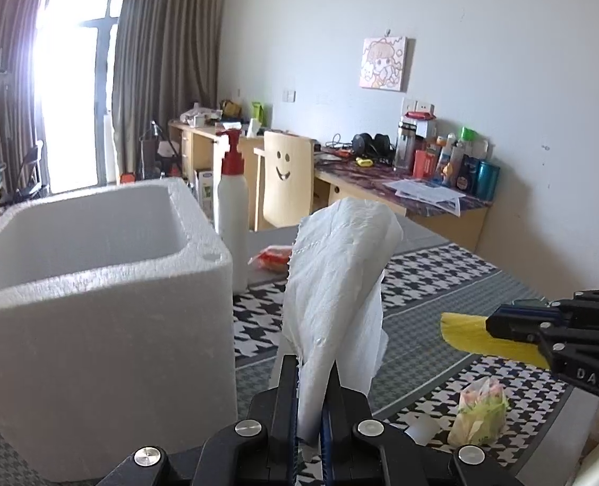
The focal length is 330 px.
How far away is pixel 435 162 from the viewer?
3.995ft

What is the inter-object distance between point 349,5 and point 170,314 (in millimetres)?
2034

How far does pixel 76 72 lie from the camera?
100.46 inches

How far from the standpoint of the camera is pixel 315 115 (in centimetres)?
200.7

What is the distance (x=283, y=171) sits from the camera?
1280mm

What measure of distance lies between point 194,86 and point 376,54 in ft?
8.165

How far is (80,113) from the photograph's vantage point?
9.105ft

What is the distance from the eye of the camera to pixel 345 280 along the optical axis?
4.36 inches

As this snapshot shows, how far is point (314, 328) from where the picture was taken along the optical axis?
104 mm

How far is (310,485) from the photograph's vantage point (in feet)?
0.606

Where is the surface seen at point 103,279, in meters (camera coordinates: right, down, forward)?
(-0.085, 0.014, 0.123)

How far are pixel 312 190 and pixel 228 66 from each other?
2.653m

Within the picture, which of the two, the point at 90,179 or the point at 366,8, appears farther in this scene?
the point at 90,179

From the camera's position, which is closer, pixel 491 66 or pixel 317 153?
pixel 491 66

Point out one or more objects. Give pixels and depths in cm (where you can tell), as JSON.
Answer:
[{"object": "small yellow-green bag", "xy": [477, 412], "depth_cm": 20.9}, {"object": "yellow net", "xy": [470, 335]}, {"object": "white paper towel", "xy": [336, 281], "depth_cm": 11.1}, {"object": "white foam box", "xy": [92, 309], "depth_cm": 11.9}]

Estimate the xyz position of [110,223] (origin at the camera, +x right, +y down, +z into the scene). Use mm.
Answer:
(-162, -21, 249)

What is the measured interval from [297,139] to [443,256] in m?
0.758

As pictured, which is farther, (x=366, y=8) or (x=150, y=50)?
(x=150, y=50)
